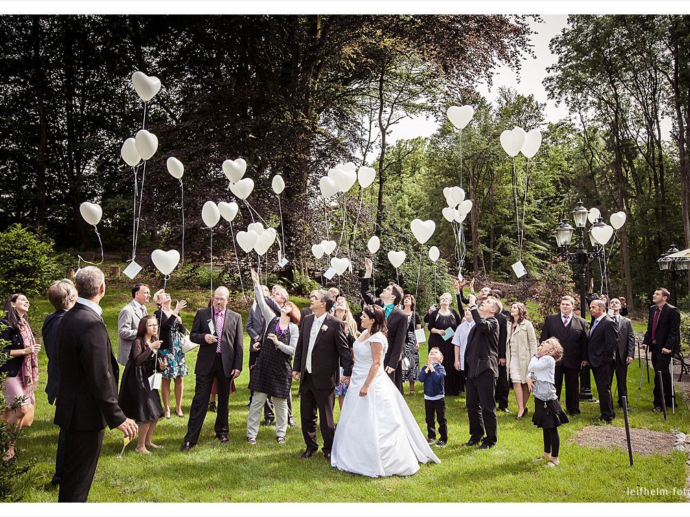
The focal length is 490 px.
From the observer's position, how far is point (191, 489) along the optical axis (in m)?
4.19

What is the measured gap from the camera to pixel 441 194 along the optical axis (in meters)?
25.7

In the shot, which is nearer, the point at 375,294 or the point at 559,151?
the point at 375,294

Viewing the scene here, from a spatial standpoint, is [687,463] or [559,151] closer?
[687,463]

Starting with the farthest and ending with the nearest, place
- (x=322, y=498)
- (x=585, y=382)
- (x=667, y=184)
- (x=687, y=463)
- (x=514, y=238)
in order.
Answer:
(x=514, y=238) > (x=667, y=184) > (x=585, y=382) > (x=687, y=463) > (x=322, y=498)

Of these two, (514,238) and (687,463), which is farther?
(514,238)

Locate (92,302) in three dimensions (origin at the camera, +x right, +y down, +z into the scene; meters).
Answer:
(-1.69, 0.29, 3.30)

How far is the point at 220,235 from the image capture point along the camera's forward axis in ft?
41.8

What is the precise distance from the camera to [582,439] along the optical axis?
552 centimetres

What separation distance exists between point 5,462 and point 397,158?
25517 mm

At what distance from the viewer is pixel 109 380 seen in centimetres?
323

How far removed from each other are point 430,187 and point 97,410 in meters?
25.1

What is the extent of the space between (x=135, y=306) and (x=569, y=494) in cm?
466

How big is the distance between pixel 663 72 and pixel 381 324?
707 inches

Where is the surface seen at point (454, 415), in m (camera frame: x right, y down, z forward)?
(1.46, 2.08, 6.54)

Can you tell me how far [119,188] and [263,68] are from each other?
22.7 feet

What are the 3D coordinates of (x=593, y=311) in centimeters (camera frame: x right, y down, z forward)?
(317, 68, 629)

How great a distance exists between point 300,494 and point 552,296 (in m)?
9.47

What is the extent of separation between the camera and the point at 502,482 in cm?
434

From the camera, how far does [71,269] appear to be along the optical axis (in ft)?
42.2

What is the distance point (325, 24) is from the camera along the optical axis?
45.3 feet

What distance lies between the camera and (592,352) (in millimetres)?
6263

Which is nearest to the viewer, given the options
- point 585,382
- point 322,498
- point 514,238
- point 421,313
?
point 322,498
